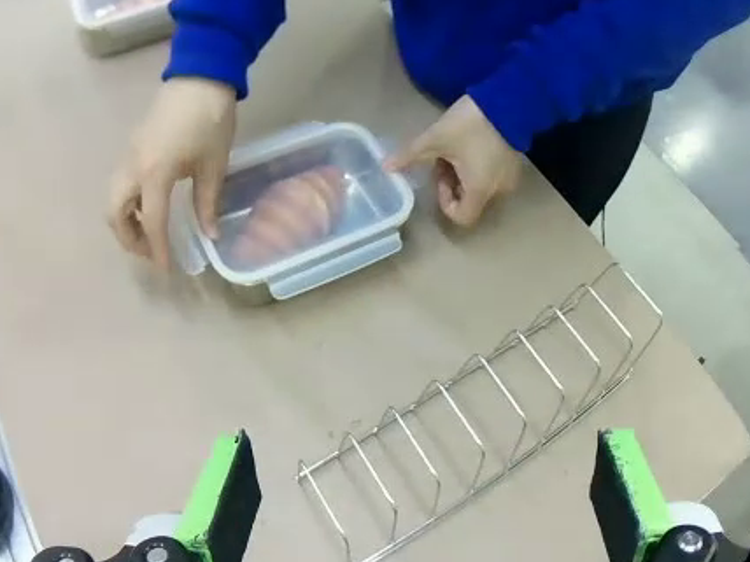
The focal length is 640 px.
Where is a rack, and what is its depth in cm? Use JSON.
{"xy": [395, 478], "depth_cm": 47.6}
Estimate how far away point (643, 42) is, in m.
0.474
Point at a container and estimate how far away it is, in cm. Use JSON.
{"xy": [314, 209], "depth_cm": 57.8}
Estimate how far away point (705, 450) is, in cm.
46.0
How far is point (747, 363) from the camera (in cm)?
136.6
